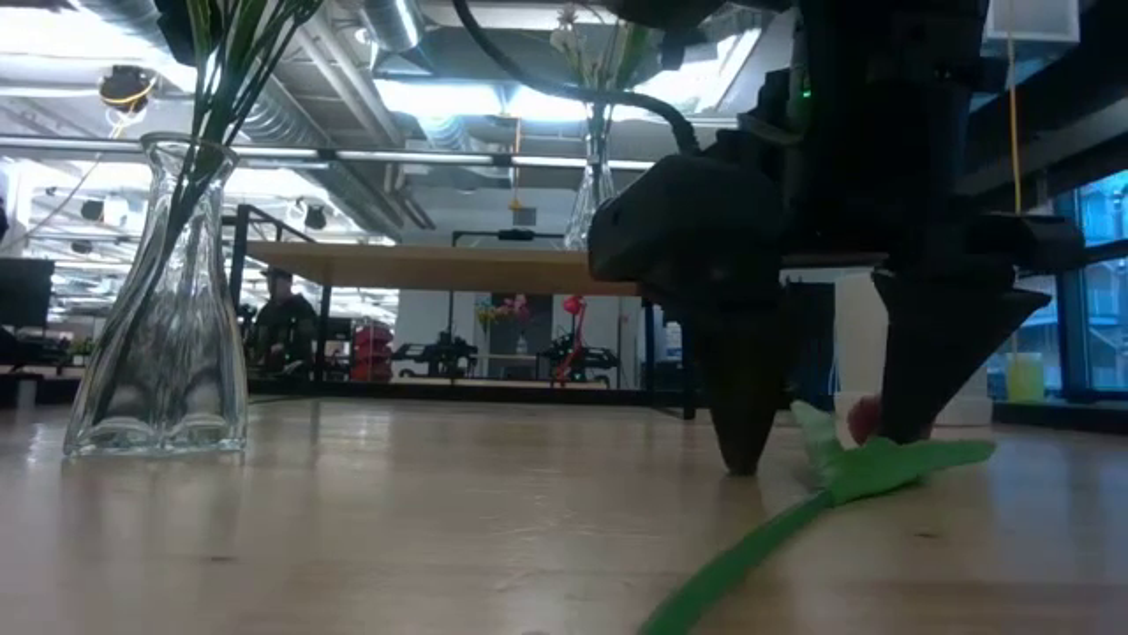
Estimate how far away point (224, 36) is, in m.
0.470
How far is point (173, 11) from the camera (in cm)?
43.1
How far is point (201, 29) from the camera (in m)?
0.449
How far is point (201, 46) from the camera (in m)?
0.457
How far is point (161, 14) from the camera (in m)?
0.423
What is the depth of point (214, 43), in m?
0.459
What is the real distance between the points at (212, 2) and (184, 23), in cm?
3.2
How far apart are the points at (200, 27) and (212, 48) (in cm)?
1.6
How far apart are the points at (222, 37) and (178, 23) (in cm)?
4.6
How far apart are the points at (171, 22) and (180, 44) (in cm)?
1.6
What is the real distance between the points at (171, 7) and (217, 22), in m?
0.048
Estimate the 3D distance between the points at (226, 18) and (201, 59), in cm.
5.0
